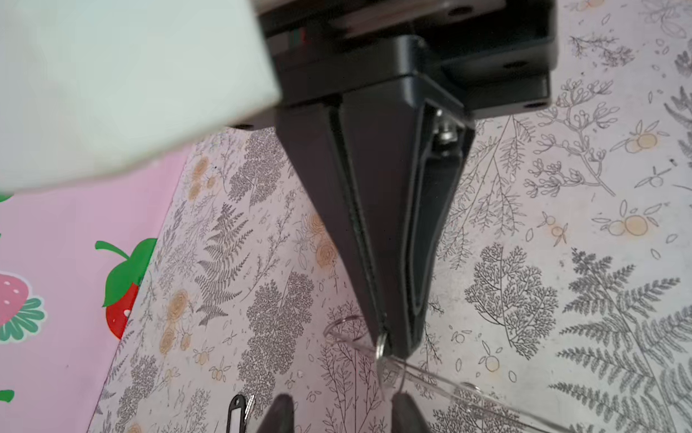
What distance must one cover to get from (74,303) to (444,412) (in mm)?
521

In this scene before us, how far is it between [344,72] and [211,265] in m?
0.43

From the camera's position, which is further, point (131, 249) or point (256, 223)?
point (131, 249)

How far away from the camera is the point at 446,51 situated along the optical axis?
0.333ft

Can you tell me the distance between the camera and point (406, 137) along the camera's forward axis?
92 millimetres

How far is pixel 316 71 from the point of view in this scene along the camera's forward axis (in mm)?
99

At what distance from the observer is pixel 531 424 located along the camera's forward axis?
228mm

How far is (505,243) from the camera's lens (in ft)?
0.91

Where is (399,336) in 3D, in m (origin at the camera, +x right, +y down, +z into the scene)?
(0.017, 0.034, 0.117)

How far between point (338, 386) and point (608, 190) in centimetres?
24.2

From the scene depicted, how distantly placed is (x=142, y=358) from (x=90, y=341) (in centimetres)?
11.5

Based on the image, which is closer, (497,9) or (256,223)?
(497,9)

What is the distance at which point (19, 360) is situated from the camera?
47.4cm

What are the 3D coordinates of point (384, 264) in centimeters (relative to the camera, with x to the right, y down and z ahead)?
(1.1, 1.3, 10.9)

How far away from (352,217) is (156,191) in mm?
620

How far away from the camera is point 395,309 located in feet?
0.37

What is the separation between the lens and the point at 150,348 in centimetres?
48.4

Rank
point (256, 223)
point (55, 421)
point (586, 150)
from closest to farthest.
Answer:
point (586, 150), point (256, 223), point (55, 421)

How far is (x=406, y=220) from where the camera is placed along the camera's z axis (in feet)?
0.33

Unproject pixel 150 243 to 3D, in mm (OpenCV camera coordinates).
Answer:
(-324, 41, 618)

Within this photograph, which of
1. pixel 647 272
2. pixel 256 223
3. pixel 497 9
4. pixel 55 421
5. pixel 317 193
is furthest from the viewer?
pixel 55 421

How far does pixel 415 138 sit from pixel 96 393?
0.63 meters

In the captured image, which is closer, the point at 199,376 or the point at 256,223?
the point at 199,376
